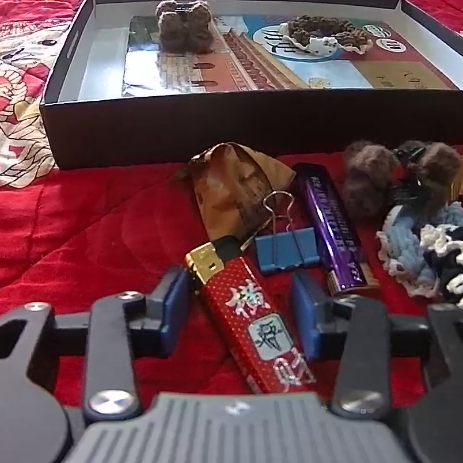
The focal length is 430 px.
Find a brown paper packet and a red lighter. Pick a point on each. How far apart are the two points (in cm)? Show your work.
Brown paper packet: pixel (238, 181), depth ≈ 17.5 cm
Red lighter: pixel (255, 328), depth ≈ 13.5 cm
Gap in the image plane ≈ 4.8 cm
Depth gap = 17.5 - 13.5 = 4.0 cm
Total distance = √(gap in the image plane² + depth gap²) = √(4.8² + 4.0²) = 6.2 cm
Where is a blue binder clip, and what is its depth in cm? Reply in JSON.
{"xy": [284, 250], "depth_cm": 17.9}
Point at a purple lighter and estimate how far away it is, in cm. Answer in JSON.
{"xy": [336, 233], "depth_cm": 18.4}
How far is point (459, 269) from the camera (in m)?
0.14
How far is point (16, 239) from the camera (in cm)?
17.9
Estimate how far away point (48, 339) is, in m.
0.08
